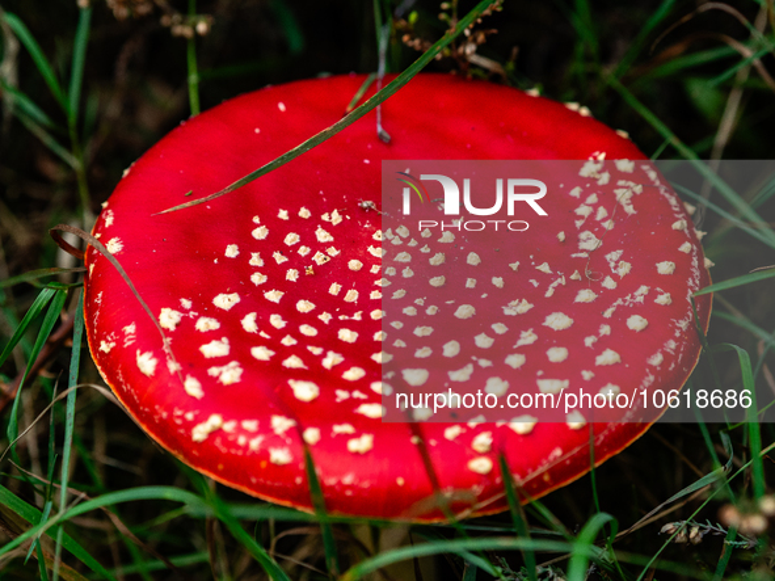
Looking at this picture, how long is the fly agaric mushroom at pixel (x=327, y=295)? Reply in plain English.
Around 14.8 cm long.
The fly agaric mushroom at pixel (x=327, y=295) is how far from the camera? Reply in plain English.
That's 20.8 cm.
